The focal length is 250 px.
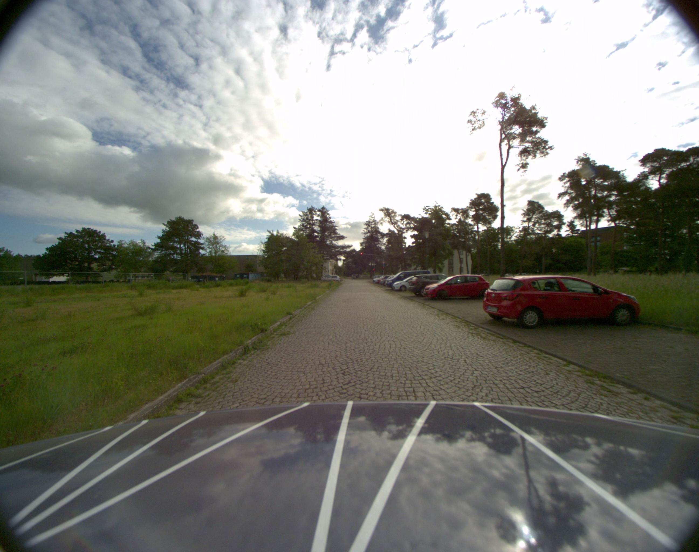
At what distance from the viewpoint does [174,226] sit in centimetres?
6686

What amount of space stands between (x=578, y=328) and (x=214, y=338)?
33.7 feet

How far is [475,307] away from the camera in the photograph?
484 inches

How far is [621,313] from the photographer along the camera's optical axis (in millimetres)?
6741

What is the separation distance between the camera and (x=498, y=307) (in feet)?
24.1

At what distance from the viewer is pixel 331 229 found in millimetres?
66972

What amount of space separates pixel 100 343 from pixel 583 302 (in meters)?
12.4

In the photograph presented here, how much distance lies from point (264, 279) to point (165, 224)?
46.0 metres

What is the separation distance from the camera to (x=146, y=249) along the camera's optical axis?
73360 mm

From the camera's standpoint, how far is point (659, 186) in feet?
126

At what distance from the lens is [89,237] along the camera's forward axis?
74.3 meters

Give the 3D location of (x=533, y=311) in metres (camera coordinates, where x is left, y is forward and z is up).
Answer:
(-4.97, 6.69, -0.89)

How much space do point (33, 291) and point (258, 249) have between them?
28915 millimetres

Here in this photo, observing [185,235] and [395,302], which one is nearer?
[395,302]

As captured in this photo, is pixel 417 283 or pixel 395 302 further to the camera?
pixel 417 283

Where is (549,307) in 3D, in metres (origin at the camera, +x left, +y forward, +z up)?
(-5.42, 6.70, -0.78)

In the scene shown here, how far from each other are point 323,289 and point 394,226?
48054 mm

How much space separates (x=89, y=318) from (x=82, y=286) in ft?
66.8

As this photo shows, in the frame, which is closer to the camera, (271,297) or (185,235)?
(271,297)

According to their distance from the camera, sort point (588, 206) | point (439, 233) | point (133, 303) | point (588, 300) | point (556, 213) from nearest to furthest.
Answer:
point (588, 300), point (133, 303), point (588, 206), point (439, 233), point (556, 213)

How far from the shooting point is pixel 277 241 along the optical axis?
45.8 metres

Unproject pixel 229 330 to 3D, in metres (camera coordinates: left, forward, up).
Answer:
(3.01, 6.09, -1.28)

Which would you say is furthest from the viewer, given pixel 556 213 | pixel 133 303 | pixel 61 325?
pixel 556 213
